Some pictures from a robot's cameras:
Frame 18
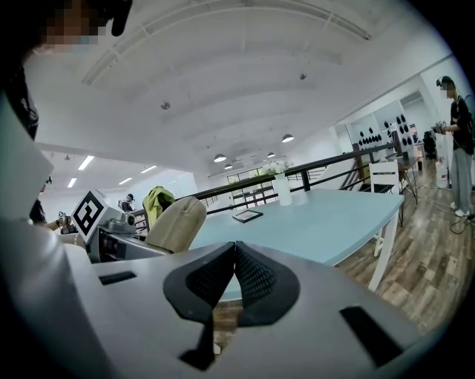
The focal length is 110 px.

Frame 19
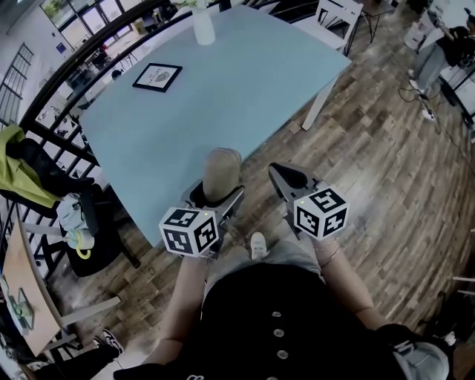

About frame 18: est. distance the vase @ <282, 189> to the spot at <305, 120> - 4.87m
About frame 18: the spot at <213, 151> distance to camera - 5.46m
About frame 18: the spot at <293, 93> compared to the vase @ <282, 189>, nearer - the vase @ <282, 189>
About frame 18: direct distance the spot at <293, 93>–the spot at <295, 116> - 1.35m
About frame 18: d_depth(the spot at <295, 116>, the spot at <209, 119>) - 0.55m
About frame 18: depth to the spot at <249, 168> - 6.97m
